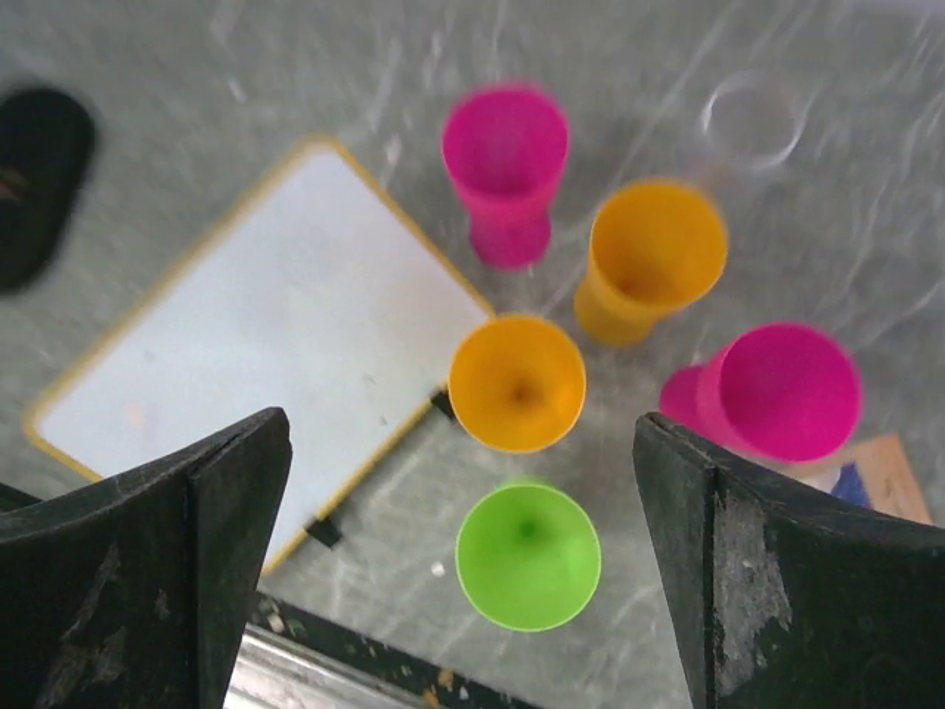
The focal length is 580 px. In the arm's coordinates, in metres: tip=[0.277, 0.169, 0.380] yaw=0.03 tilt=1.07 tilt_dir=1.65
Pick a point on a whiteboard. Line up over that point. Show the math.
Whiteboard: at (316, 309)
Spot straight below the gripper: (508, 442)
Offset right in the image ≈ -0.148 m
Offset up in the image ≈ 0.101 m
Image right, in the arm's axes = (cos(yaw), sin(yaw)) = (cos(0.03), sin(0.03)) = (1.000, 0.030)
Image up, in the arm's axes = (-sin(yaw), cos(yaw)) = (-0.030, 1.000)
Move = offset right × image right + offset up × image up = -0.148 × (1.000, 0.030) + 0.101 × (-0.030, 1.000) = (-0.151, 0.097) m
New position = tip + move = (0.277, 0.169) + (-0.151, 0.097) = (0.126, 0.266) m
Distance to move = √((-0.151)² + 0.097²) = 0.179 m
Lined up before moving (within 0.02 m)? 0.179 ≥ 0.02, so no
